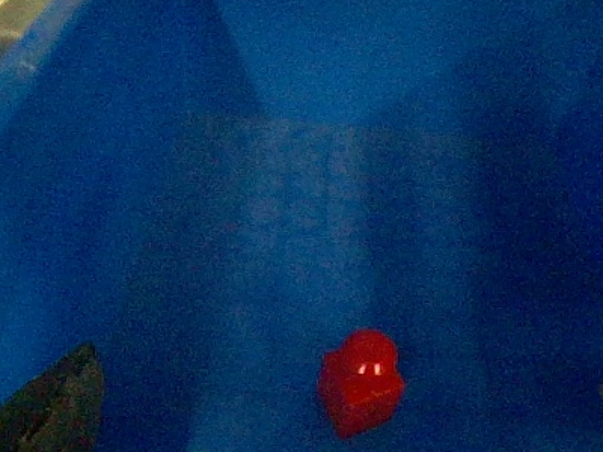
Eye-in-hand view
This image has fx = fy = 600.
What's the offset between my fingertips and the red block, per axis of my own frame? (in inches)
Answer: right 0.7, down 5.3, forward 5.3
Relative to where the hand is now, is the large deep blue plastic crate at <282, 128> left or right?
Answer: left
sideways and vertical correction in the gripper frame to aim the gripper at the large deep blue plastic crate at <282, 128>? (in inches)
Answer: left 1.2, down 4.2
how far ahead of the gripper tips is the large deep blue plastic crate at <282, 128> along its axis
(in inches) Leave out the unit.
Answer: 15.8
